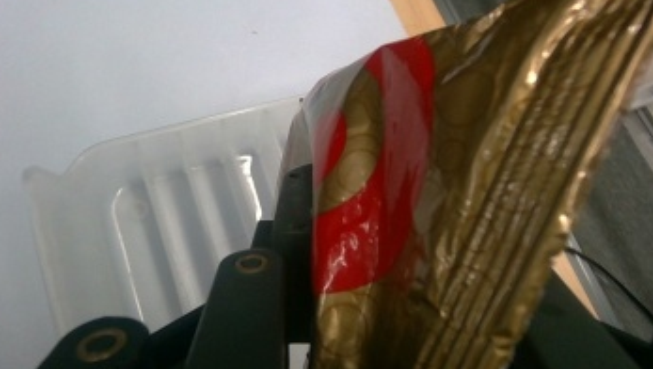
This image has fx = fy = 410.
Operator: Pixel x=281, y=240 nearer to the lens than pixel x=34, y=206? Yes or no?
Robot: Yes
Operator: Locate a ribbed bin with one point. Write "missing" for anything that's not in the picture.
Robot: x=172, y=211
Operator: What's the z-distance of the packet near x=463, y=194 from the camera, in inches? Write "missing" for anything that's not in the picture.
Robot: 2.2 inches
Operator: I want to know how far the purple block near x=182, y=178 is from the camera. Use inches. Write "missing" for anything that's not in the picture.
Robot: missing
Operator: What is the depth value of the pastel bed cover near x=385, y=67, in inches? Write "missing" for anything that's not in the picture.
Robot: missing
